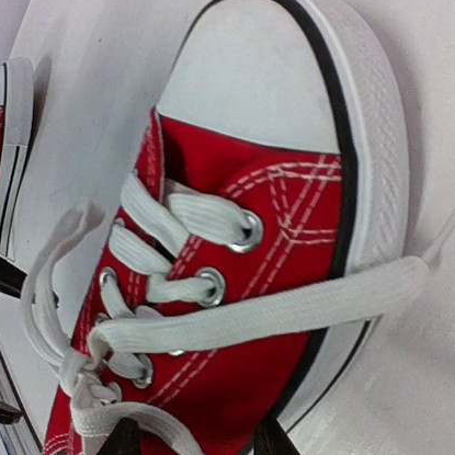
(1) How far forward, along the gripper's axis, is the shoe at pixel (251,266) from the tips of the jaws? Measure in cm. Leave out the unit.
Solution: 1.3
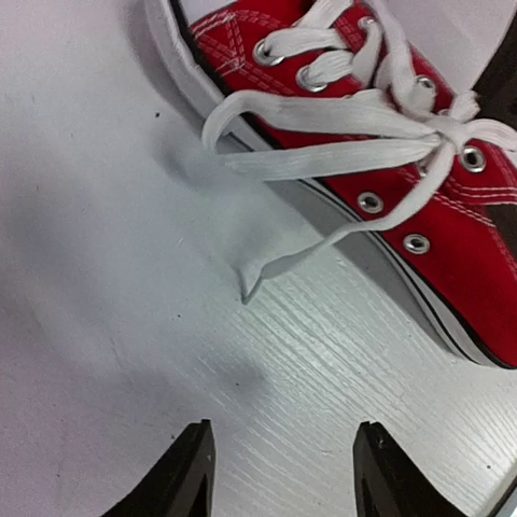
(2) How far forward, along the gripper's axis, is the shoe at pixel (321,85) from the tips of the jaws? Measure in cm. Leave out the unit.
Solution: 5.5
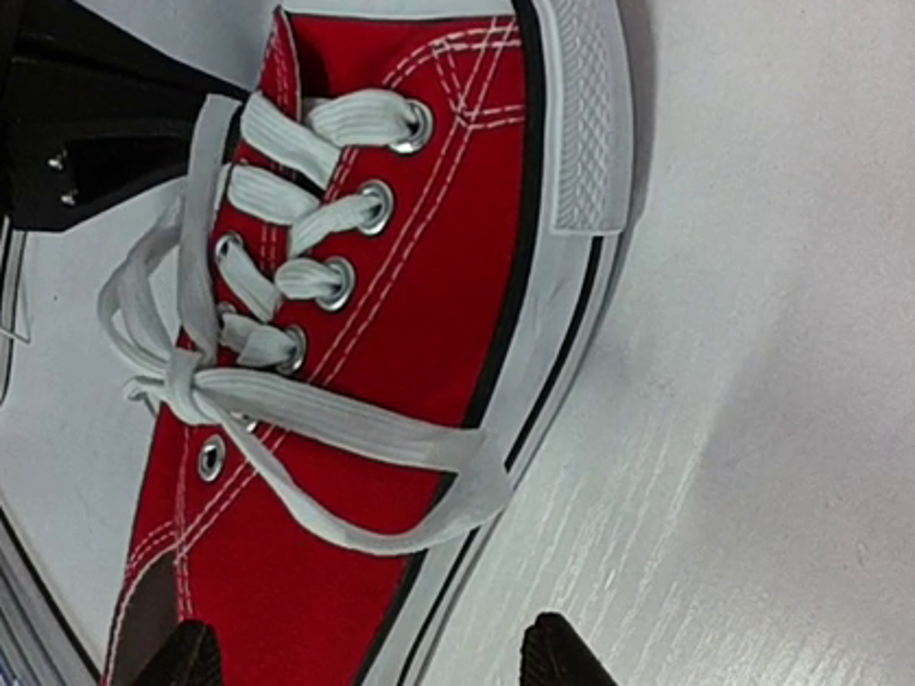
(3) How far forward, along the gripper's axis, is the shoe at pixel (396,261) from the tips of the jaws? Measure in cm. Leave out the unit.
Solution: 5.8
